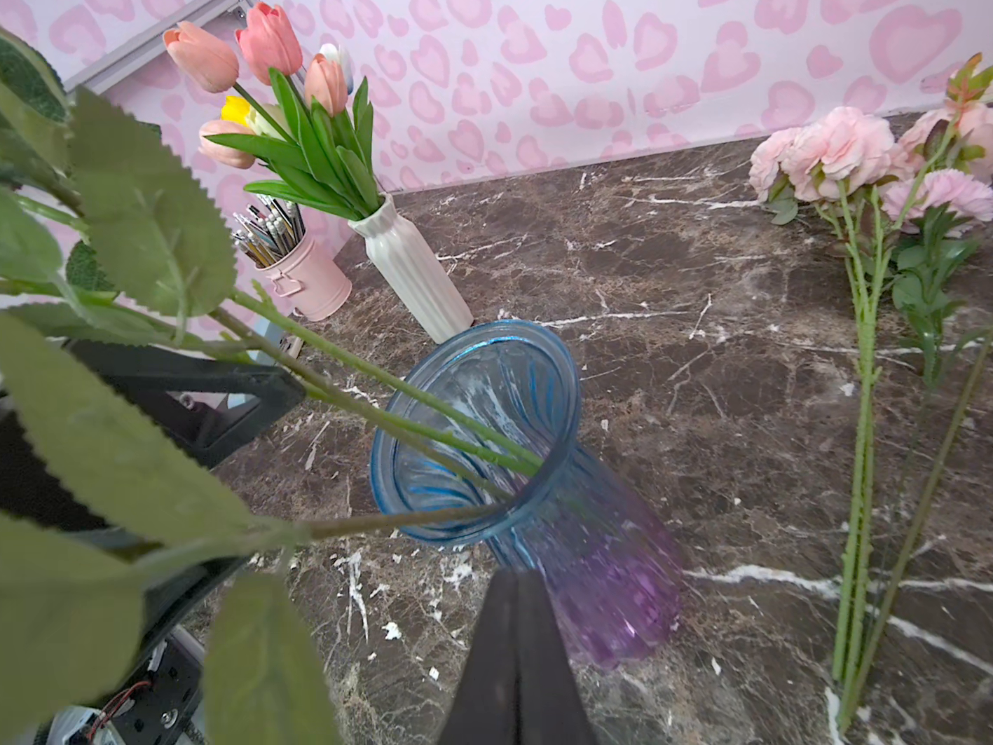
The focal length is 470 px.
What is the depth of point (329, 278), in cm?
75.3
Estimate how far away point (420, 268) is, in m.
0.522
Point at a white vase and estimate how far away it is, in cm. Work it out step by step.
Position in the image: (403, 256)
Edge pixels: (392, 287), (434, 254)
Apparent span = sqrt((434 - 392)**2 + (287 - 254)**2) = 53 px
True span ~ 5.8 cm
Distance from the camera = focal length * true span / apparent span = 470 * 5.8 / 53 = 51.4 cm
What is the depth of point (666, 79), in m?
0.627
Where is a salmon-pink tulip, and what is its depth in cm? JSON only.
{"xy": [197, 51], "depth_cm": 32.3}
